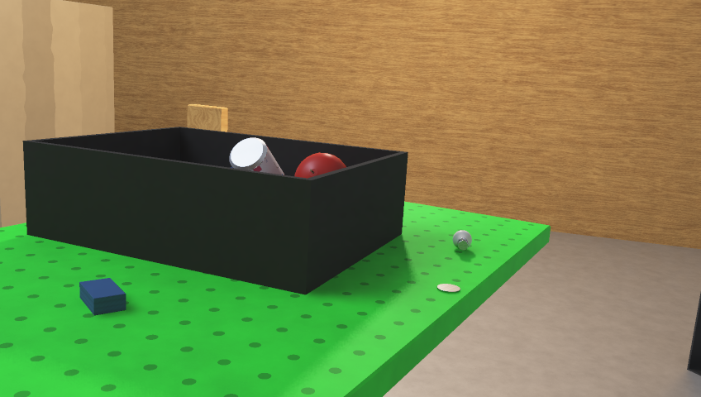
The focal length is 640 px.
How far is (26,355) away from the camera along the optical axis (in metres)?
0.492

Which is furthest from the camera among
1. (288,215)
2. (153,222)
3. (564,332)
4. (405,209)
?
(564,332)

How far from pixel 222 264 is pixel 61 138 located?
312mm

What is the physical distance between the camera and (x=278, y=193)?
65.1cm

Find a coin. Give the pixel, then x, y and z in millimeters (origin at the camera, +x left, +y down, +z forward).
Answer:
[448, 288], at (-107, 98, 698)

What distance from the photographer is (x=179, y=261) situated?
0.718 meters

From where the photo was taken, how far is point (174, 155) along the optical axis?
1.042 metres

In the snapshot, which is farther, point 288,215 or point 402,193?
point 402,193

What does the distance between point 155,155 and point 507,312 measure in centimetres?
180.1

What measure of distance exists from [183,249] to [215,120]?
60.89 inches

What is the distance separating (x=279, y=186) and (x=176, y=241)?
152mm

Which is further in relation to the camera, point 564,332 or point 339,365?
point 564,332

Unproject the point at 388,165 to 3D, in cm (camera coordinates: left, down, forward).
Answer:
(-5.0, -4.4, 83.7)

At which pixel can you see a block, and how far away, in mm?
(102,296), 576 mm

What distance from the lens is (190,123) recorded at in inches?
88.83

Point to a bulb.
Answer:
(462,240)

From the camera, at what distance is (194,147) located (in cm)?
104.2

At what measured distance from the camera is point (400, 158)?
87.7 cm

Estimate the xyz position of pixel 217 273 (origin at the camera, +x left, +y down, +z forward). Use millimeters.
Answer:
(145, 82, 699)

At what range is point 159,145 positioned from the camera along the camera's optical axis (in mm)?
1007
